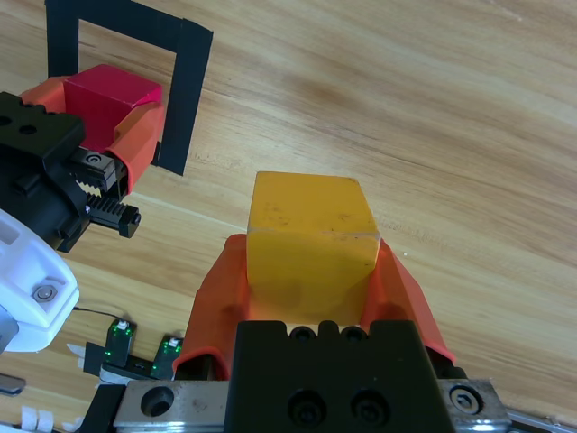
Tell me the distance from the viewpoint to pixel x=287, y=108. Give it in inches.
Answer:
Roughly 9.3 inches from the viewpoint.
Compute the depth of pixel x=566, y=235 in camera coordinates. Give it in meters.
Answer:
That's 0.268 meters.
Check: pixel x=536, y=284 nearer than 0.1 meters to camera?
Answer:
No.
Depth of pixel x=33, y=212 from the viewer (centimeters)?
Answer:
The camera is 13.5 centimeters from pixel x=33, y=212.
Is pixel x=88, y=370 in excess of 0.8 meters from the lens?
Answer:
No.
